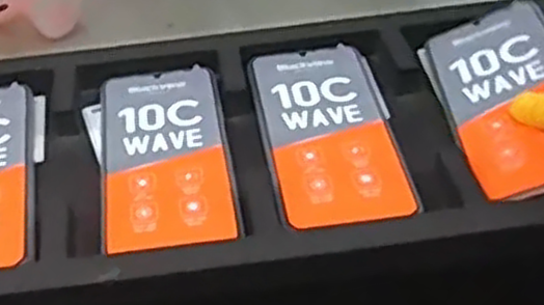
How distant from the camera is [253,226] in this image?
1.414ft

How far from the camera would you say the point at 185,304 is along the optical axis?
0.426m

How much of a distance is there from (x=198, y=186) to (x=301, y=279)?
0.289ft

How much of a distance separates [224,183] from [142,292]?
8.8 cm

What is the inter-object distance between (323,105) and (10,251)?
217mm

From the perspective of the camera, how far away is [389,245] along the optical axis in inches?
16.30

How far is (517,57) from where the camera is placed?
1.705 ft

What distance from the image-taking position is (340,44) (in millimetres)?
569

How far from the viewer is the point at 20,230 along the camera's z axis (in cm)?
44.1

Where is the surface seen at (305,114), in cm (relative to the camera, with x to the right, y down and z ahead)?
(2.2, -2.4, 51.3)

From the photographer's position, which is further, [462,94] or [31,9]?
[31,9]

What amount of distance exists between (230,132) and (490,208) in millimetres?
168

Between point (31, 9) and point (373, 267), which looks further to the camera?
point (31, 9)

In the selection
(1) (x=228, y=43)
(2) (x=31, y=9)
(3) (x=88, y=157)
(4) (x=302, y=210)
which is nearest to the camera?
(4) (x=302, y=210)

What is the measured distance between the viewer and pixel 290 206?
1.468 feet

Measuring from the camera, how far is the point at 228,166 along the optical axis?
1.568ft

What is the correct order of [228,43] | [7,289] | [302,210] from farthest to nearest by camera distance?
[228,43]
[302,210]
[7,289]

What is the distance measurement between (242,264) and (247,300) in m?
0.032

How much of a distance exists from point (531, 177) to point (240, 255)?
16.9 centimetres

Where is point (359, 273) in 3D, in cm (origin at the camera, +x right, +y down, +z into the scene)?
(4.7, 6.5, 42.5)

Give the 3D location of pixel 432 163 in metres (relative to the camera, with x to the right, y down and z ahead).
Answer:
(0.096, 0.007, 0.481)

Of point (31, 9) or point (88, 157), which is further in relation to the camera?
point (31, 9)

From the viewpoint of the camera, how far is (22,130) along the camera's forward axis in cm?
51.0
